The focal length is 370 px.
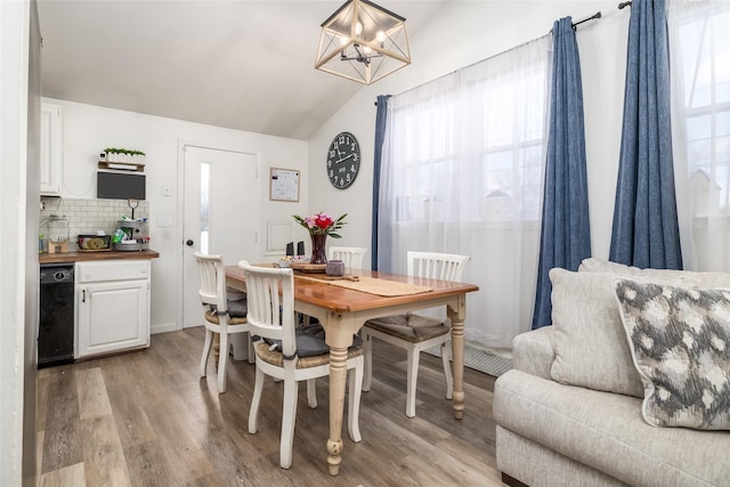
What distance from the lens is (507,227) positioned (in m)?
2.84

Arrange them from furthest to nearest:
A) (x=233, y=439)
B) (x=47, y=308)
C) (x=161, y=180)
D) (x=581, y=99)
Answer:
(x=161, y=180) → (x=47, y=308) → (x=581, y=99) → (x=233, y=439)

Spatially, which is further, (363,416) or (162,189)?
(162,189)

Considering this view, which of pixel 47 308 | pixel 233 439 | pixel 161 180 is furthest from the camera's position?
pixel 161 180

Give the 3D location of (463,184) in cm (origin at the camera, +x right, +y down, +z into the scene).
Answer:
(82, -49, 308)

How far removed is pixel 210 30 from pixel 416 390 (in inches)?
127

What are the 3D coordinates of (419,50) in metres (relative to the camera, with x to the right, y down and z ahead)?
(0.52, -1.86, 3.57)

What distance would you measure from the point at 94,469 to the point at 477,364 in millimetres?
2433

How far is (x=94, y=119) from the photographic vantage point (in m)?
3.55

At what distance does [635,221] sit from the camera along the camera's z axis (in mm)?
2074

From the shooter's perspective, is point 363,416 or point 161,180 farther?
point 161,180

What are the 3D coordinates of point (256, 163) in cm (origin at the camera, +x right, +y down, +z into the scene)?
(-134, -99, 456)

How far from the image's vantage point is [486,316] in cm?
300

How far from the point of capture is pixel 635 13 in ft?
6.83

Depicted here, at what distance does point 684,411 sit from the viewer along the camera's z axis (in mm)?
1130

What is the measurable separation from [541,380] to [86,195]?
405 centimetres

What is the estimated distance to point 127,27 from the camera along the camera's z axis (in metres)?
2.85

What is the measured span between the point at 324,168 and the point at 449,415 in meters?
3.43

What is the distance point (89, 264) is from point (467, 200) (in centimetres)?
314

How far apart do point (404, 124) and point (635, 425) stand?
3.05m

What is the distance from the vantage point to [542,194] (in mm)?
2564

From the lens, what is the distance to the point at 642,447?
1.13 metres

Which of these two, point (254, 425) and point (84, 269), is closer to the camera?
point (254, 425)
